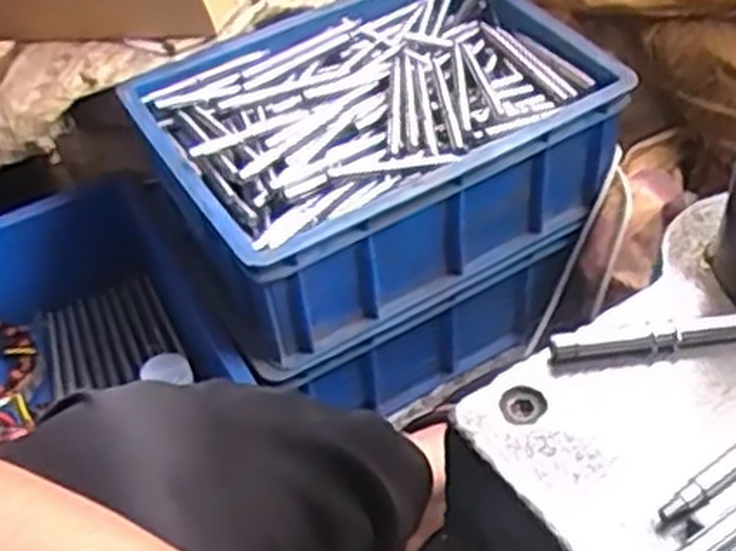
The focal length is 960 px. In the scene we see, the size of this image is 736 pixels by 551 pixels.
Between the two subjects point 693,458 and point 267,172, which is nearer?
point 693,458

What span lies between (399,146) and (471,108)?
9.4 cm

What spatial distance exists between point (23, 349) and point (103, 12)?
36.6 centimetres

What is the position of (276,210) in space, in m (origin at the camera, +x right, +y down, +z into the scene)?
(-0.078, -0.055, 0.824)

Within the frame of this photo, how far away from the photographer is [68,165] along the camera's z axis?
42.54 inches

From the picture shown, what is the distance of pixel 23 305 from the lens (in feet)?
3.495

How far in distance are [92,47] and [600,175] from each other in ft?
1.735

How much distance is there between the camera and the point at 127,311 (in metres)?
1.105

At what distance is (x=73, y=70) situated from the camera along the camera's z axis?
96.0cm

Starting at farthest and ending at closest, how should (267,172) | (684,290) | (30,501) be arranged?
(267,172) → (684,290) → (30,501)

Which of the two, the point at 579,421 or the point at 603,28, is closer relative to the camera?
the point at 579,421

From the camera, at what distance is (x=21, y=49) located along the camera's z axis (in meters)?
1.001

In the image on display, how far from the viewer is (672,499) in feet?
1.316

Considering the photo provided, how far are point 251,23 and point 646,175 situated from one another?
1.436 ft

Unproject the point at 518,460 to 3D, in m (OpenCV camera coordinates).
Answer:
(0.067, 0.082, 0.427)

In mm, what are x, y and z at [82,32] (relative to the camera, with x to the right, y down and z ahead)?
(-305, -260, 1042)

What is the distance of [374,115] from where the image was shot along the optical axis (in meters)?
0.902

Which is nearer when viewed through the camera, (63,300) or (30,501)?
(30,501)

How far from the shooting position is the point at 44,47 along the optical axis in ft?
3.289

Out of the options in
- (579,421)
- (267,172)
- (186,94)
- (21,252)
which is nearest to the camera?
(579,421)

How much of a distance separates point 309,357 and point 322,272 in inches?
3.26

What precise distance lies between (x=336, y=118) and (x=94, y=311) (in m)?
0.388

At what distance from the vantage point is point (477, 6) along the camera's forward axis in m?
1.028
